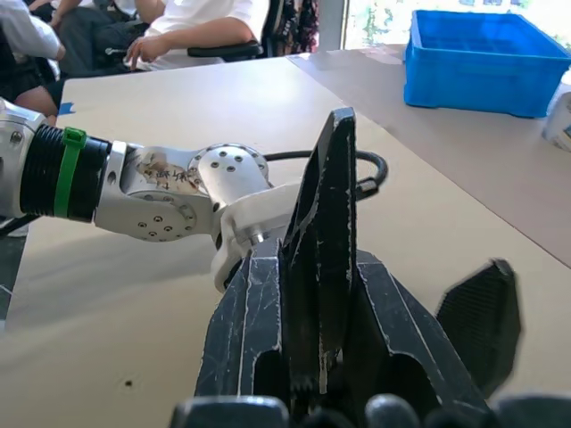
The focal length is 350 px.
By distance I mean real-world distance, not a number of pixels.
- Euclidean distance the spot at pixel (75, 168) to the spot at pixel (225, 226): 10.6 cm
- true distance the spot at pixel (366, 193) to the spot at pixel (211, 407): 14.1 cm
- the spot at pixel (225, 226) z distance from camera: 17.9 cm
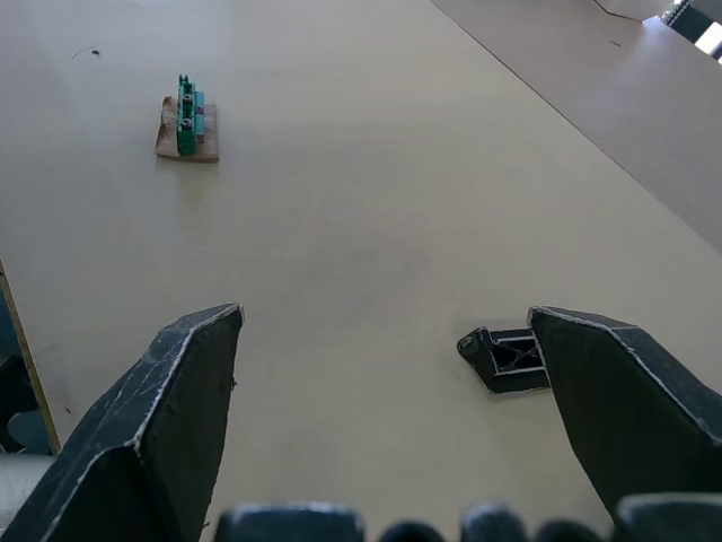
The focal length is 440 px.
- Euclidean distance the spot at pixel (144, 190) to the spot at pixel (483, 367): 17.6 cm
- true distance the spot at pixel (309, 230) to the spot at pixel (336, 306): 4.6 cm
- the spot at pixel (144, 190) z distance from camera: 20.8 cm
